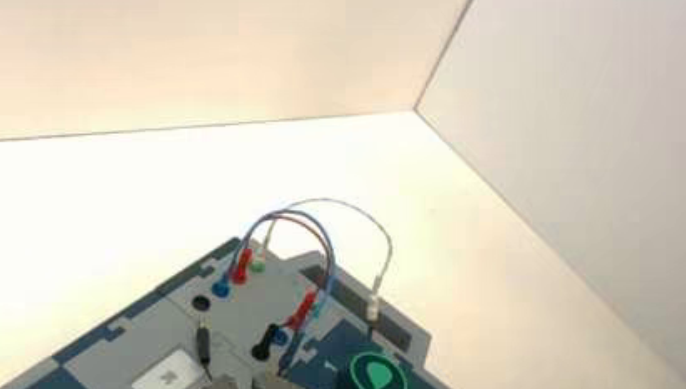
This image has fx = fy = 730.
The photo places the point at (x=67, y=313) at a depth of 554 millimetres.
The camera depth at the point at (x=461, y=256) is 834 millimetres.
A straight line from the point at (x=124, y=164) to the point at (x=67, y=313) would be 215 millimetres long.
The point at (x=409, y=75) lies at roughly 1000 millimetres from the camera.
The Euclidean distance from the point at (x=549, y=206) to the point at (x=685, y=363) measures 221 millimetres.
